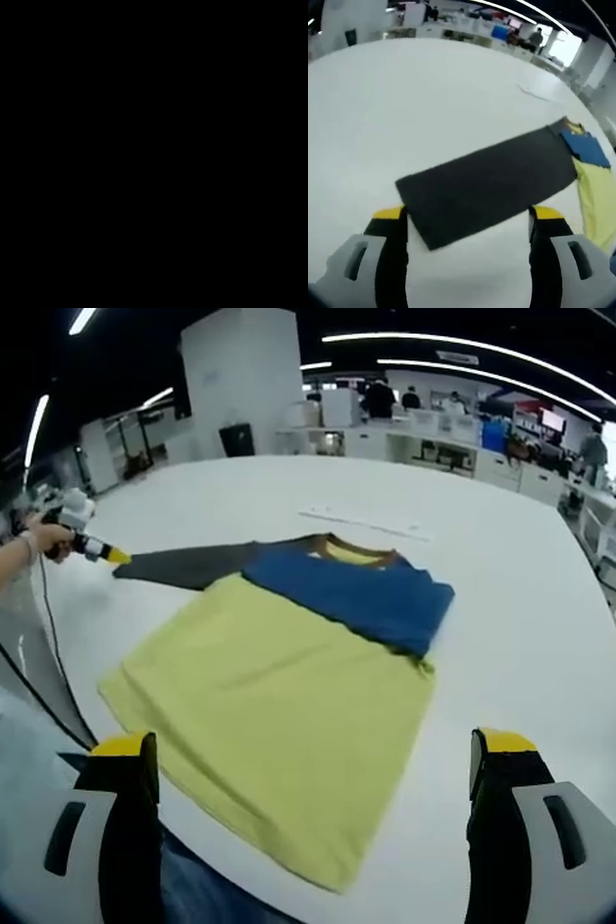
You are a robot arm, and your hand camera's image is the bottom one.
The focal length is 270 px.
camera-to-garment at pixel <277, 693> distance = 269 millimeters
which nearer pixel <393, 628> or the thin pale strip at pixel <362, 520> = Pixel <393, 628>
3D dist the garment at pixel <277, 693> to the wide white table at pixel <524, 629> = 339 millimeters
the dark grey sleeve at pixel <181, 561>–the thin pale strip at pixel <362, 520> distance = 380 millimeters
the dark grey sleeve at pixel <181, 561> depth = 491 millimeters
the wide white table at pixel <524, 629> depth estimate = 291 millimeters
pixel <254, 663> z-depth = 298 millimeters
